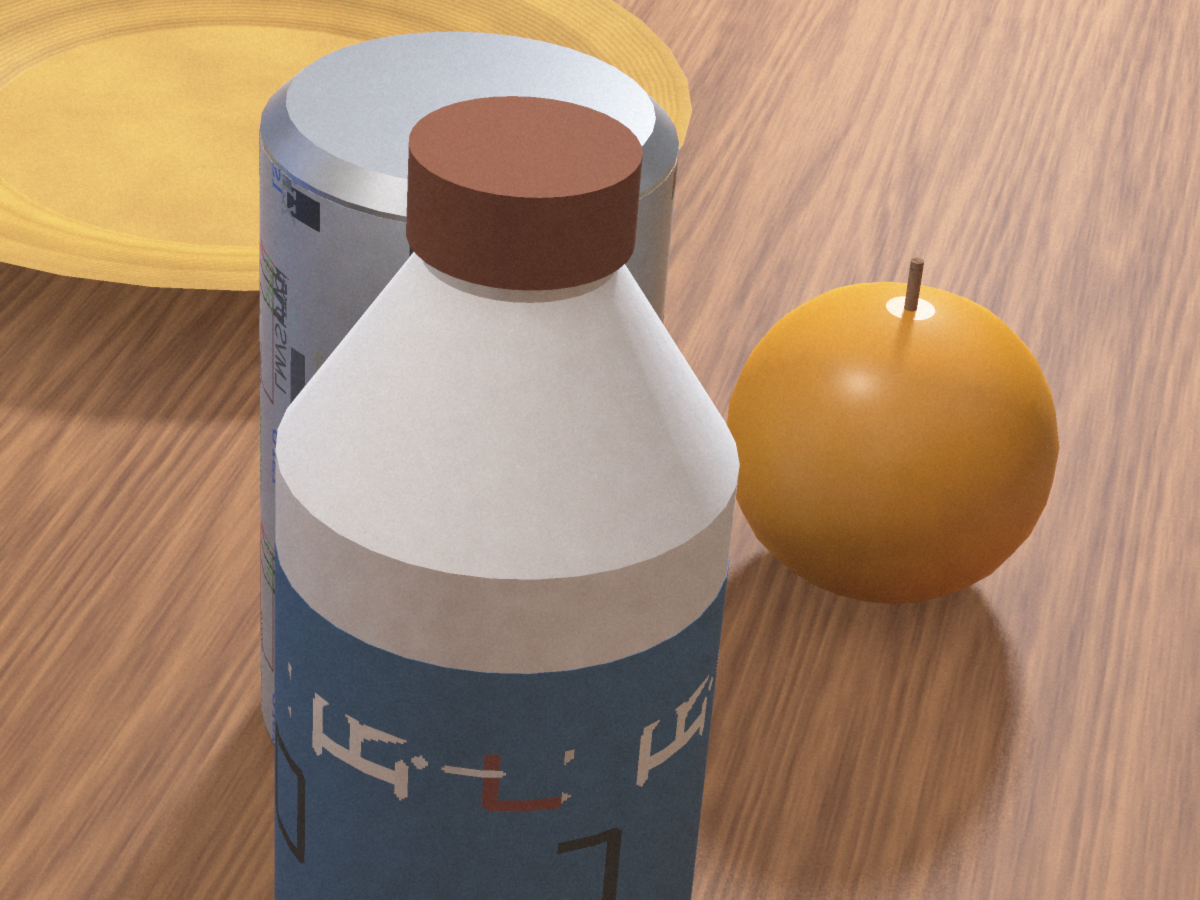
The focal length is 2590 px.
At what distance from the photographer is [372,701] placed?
0.34 metres

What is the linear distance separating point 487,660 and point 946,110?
41.5cm

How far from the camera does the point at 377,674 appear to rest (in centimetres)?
34.2

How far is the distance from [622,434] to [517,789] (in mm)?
51

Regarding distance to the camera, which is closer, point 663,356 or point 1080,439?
point 663,356

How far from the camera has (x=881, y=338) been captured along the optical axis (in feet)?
1.58

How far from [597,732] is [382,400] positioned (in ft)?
0.17

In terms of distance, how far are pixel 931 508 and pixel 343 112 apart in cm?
14.1

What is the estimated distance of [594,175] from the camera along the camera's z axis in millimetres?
325

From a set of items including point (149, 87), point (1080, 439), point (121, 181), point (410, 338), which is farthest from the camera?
point (149, 87)

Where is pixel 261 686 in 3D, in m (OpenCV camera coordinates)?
(-0.060, 0.042, 0.460)

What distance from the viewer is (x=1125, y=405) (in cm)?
58.5

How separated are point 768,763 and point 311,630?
0.14 m

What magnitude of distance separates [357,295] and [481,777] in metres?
0.08

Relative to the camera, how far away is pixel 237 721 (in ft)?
1.53

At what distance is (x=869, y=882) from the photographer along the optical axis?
441mm

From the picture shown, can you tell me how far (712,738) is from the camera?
0.47 metres

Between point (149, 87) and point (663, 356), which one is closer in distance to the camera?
point (663, 356)

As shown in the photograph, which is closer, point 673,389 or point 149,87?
point 673,389

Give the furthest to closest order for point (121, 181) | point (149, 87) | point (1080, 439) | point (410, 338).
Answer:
point (149, 87)
point (121, 181)
point (1080, 439)
point (410, 338)

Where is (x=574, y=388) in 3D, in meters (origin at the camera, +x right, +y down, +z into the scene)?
(-0.003, -0.008, 0.330)

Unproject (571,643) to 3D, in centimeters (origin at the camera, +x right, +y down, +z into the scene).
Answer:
(-0.4, 2.5, 33.6)

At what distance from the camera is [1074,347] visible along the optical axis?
1.988ft
